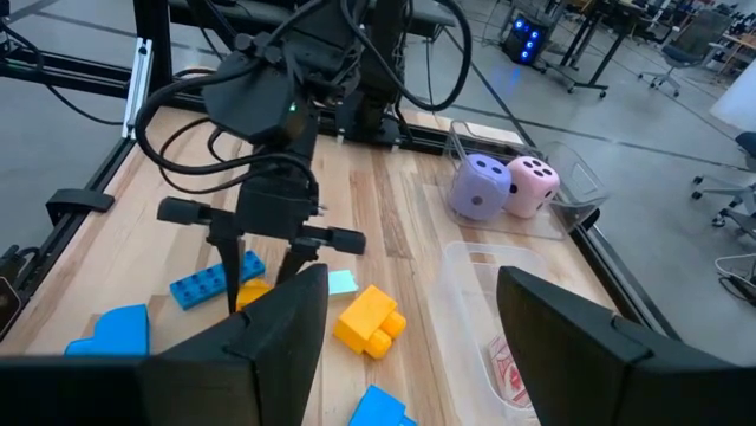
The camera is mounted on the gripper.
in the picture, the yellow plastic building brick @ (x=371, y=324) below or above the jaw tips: below
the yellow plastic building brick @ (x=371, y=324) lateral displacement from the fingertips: 1.7 cm to the left
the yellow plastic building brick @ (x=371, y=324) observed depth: 40.1 cm
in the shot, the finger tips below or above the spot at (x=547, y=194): below
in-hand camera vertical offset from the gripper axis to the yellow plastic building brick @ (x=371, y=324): 19.2 cm down
